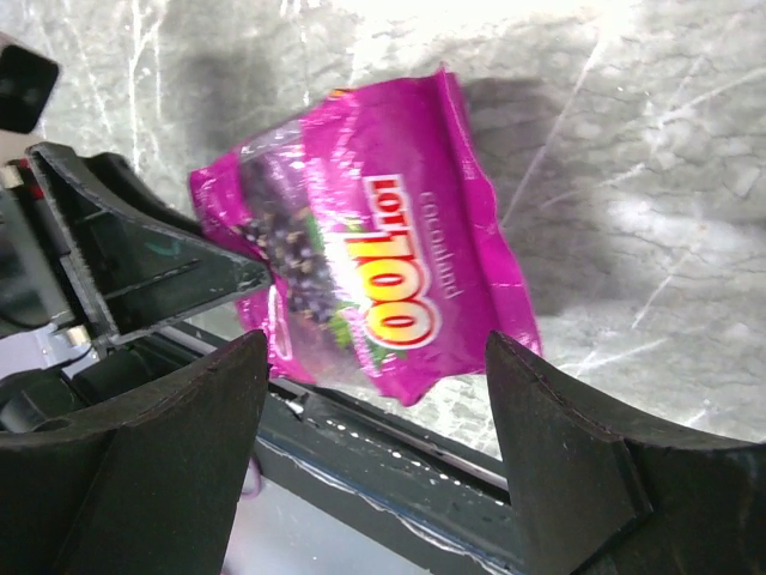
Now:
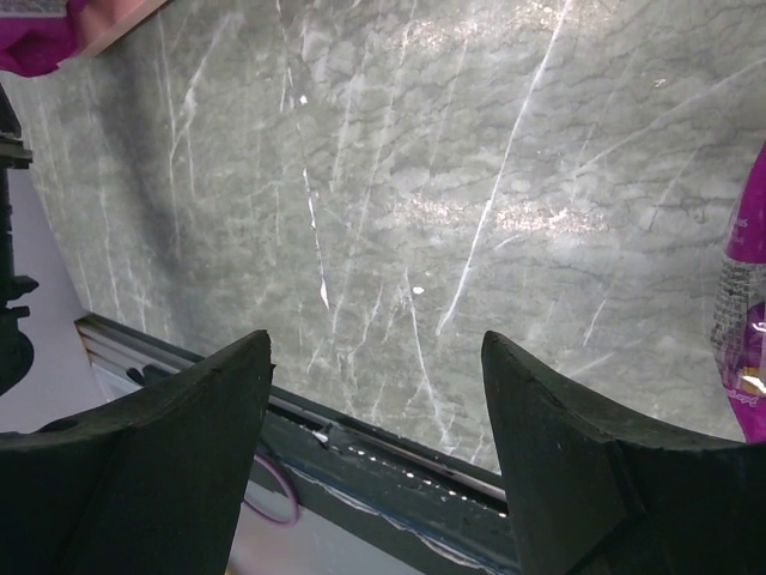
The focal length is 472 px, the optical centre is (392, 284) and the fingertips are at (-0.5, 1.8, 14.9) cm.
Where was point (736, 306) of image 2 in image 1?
out of view
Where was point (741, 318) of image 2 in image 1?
out of view
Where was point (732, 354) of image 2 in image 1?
out of view
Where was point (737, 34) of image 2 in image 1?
out of view
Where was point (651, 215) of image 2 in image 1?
[753, 178]
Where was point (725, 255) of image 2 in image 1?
out of view
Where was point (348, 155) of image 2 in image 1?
[366, 77]
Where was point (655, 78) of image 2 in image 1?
out of view
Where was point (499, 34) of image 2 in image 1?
out of view
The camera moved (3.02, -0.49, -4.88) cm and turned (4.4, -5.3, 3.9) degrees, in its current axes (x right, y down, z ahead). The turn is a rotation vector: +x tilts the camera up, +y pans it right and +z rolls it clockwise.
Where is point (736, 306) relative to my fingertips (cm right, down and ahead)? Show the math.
Match in image 1: out of view, so can't triangulate
Estimated depth: about 15.8 cm
Right of the camera: about 11.7 cm
Down from the camera: about 0.7 cm
Offset = (right, down, depth) - fingertips = (11.7, 0.7, 15.8) - (-0.5, 1.8, 14.9) = (12.2, -1.1, 0.9) cm
Between the fingers? no
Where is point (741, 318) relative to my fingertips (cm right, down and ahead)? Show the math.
Match in image 1: out of view, so can't triangulate
Estimated depth: about 15.9 cm
Right of the camera: about 12.0 cm
Down from the camera: about 1.1 cm
Offset = (right, down, depth) - fingertips = (12.0, 1.1, 15.9) - (-0.5, 1.8, 14.9) = (12.5, -0.7, 1.0) cm
Between the fingers? no
